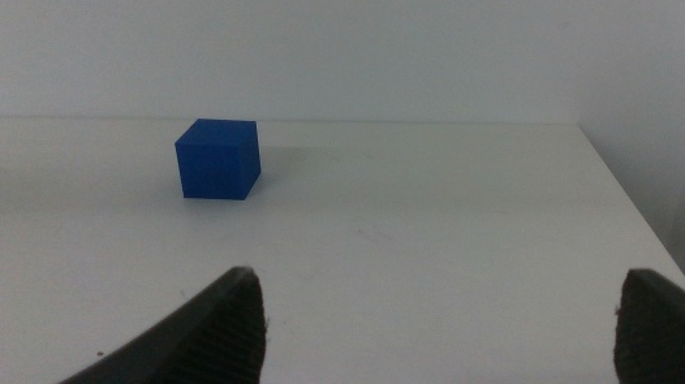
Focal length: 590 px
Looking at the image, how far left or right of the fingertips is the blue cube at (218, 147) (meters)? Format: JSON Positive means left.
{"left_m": 0.163}
